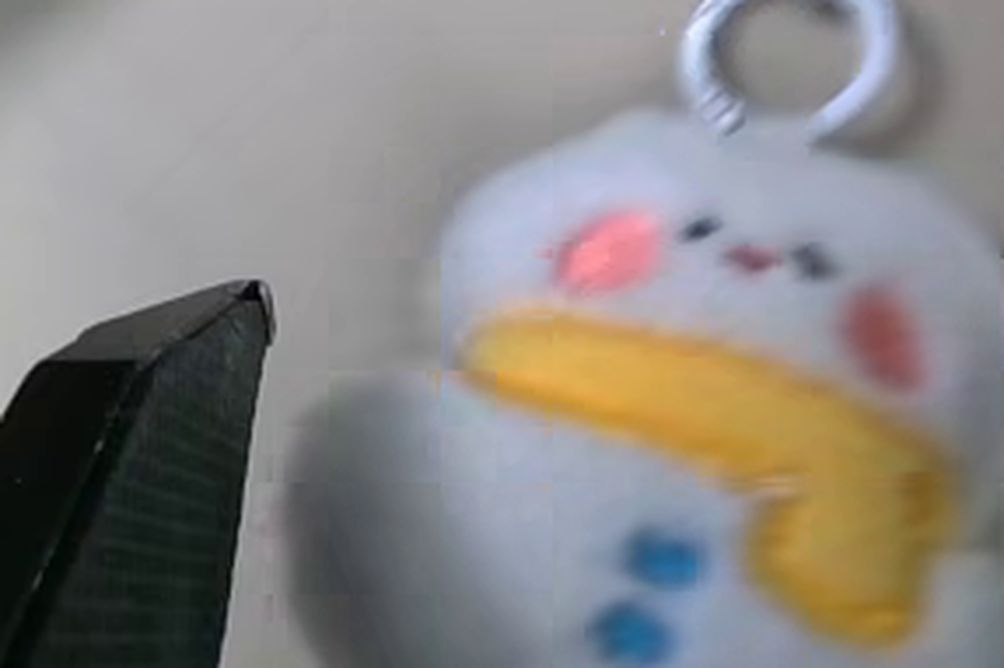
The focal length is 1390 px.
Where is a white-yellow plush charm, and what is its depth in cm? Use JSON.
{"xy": [659, 613], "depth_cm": 9.0}
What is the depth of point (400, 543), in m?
0.096
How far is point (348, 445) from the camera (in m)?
0.102
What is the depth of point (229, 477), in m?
0.088
